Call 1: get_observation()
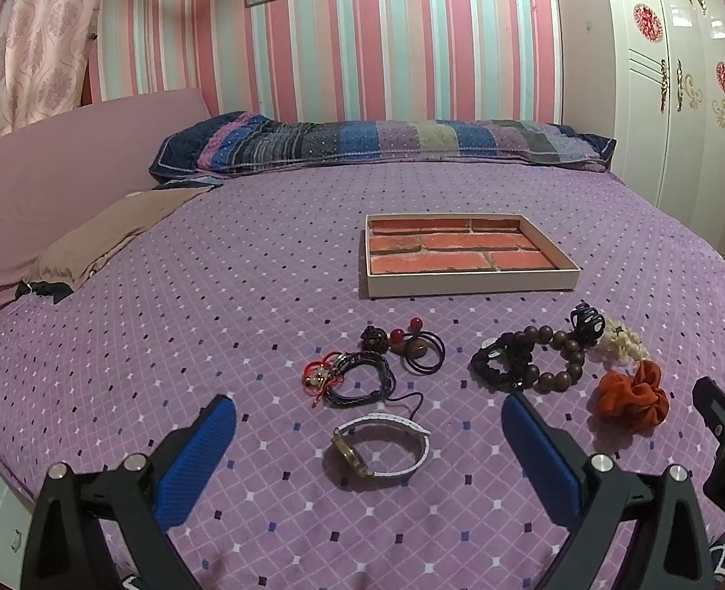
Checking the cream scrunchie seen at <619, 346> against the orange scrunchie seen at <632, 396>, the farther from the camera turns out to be the cream scrunchie.
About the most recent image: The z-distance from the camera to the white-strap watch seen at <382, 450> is 25.7cm.
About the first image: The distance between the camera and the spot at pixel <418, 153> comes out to 120.0cm.
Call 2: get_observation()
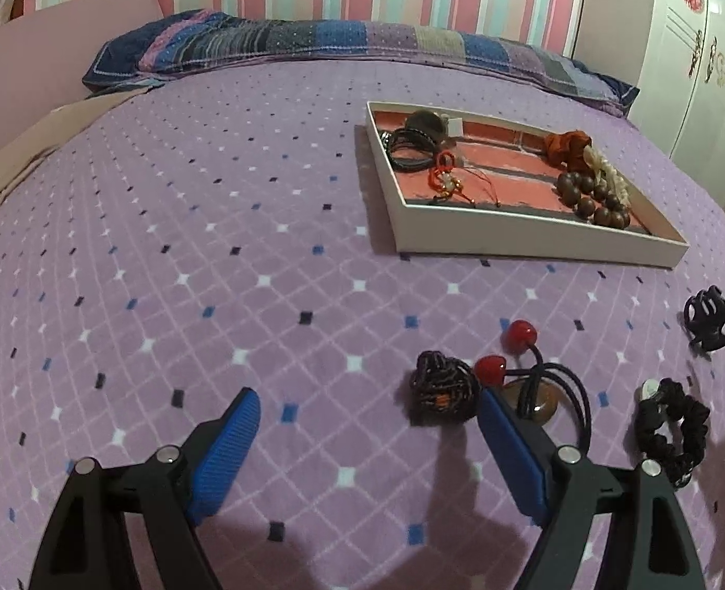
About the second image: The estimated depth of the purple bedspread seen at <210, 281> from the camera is 17.3cm.
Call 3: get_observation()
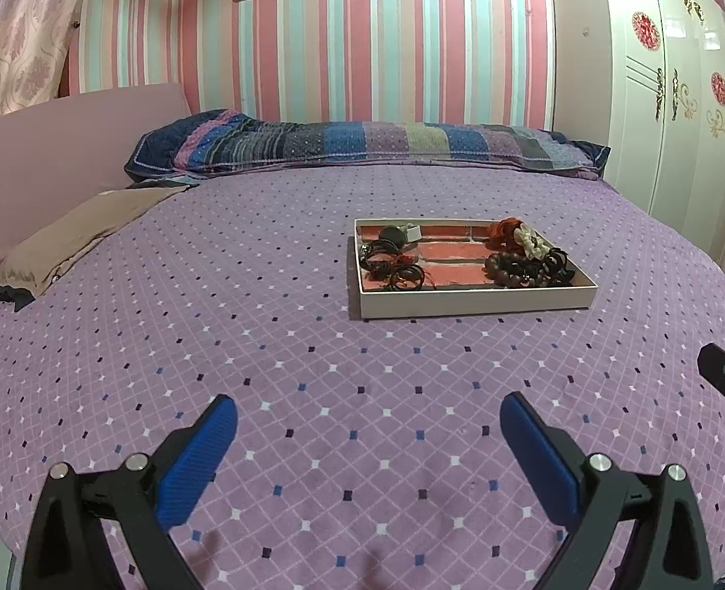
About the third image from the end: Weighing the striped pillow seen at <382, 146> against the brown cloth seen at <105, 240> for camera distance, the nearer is the brown cloth.
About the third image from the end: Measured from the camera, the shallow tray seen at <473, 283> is 42.7cm away.
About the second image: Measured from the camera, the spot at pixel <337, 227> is 21.2cm away.
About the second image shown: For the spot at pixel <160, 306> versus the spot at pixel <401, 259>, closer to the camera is the spot at pixel <160, 306>.
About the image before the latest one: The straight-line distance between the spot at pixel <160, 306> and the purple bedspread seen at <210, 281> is 3.3cm.
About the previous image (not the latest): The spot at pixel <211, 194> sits 24.1cm from the camera.
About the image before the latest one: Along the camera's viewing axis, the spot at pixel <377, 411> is 13.0cm out.
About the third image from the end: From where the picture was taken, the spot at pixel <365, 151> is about 121.7cm away.
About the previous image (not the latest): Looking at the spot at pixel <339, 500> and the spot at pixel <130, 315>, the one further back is the spot at pixel <130, 315>.
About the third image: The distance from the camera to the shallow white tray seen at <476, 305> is 36.2cm.
